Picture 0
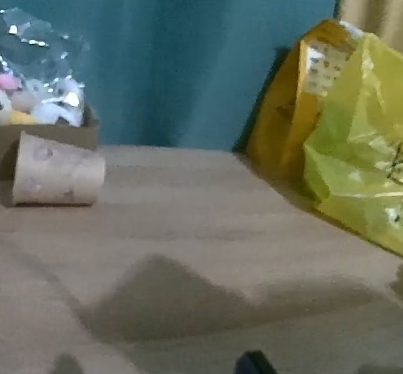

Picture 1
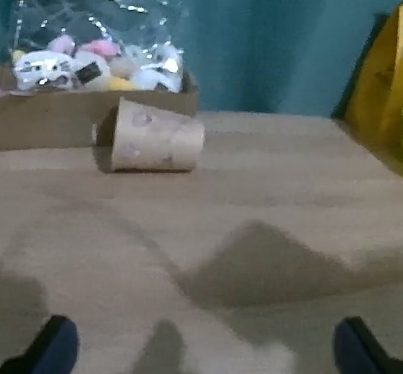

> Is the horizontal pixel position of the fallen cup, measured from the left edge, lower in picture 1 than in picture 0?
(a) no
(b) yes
(a)
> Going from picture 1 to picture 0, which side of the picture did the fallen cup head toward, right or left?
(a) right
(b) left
(b)
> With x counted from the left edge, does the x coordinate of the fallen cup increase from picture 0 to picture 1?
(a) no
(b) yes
(b)
